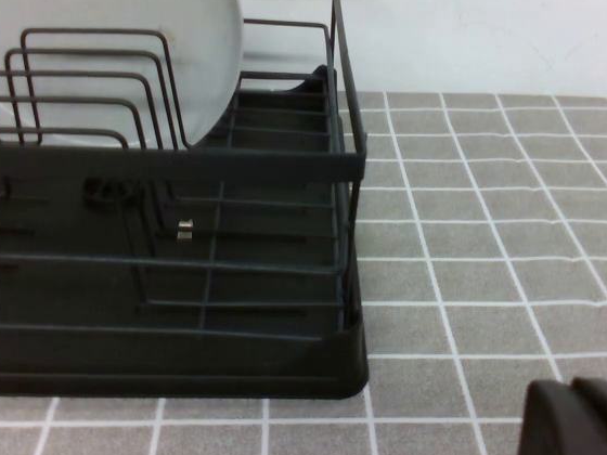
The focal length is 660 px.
Operator: Verify: the point at 283,308 has smaller depth from the camera than the point at 387,130.
Robot: yep
Operator: What distance is the point at 502,23 from the camera at in mm?
Robot: around 445 mm
Operator: Which of the two, the point at 87,89 or the point at 532,134, is further from the camera?
Robot: the point at 532,134
Operator: How much more depth does the point at 66,79 have than the point at 293,389 in mm?
Robot: around 68 mm
Operator: Not the pixel distance, the real one: how far is the point at 293,389 from the point at 532,134 in mm?
Robot: around 265 mm
